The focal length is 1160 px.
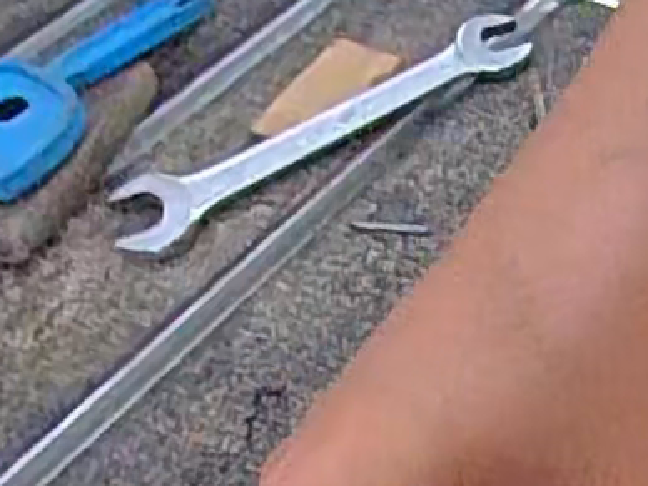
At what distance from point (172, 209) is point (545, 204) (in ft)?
0.995

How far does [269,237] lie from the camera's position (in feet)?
1.530

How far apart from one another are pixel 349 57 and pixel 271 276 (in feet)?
0.404

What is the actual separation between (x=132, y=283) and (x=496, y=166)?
0.150 meters

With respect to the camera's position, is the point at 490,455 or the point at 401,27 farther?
the point at 401,27

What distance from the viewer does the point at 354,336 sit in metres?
0.419

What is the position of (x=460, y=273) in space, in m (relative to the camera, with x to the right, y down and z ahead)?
(0.022, 0.005, 0.186)

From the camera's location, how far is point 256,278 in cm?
45.3

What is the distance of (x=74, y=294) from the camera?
0.463 meters

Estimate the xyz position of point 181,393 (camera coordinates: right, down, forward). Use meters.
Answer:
(-0.049, 0.053, 0.418)

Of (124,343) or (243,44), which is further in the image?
(243,44)

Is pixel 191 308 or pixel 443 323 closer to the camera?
pixel 443 323

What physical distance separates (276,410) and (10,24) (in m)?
0.299

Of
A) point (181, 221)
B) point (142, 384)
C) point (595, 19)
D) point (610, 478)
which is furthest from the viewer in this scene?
point (595, 19)

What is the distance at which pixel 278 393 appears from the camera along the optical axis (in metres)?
0.410

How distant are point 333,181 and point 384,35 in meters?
0.094

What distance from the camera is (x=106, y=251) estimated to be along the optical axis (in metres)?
0.476

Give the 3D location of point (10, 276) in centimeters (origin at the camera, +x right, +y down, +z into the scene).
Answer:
(-12.0, 1.3, 47.3)

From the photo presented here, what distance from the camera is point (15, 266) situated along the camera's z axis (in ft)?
1.556

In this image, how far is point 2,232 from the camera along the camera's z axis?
0.473 meters

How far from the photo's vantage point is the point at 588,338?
0.171 metres

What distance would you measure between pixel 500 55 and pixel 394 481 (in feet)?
1.168

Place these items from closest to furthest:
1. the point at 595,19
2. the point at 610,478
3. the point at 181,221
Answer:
the point at 610,478 → the point at 181,221 → the point at 595,19
